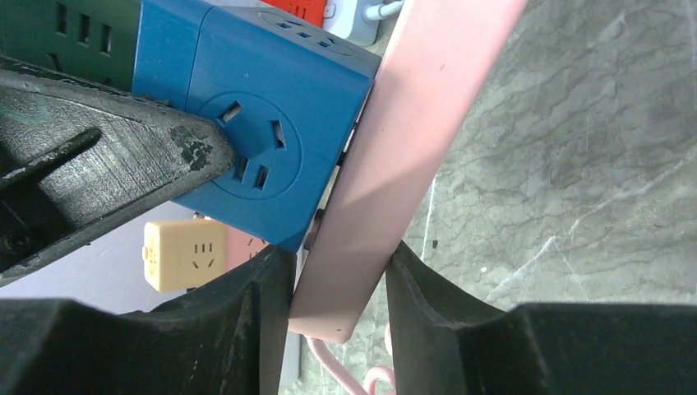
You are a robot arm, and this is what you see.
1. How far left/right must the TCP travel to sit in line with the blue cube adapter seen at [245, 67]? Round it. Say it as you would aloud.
Left two centimetres
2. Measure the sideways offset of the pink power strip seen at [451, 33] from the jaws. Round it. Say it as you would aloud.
Right three centimetres
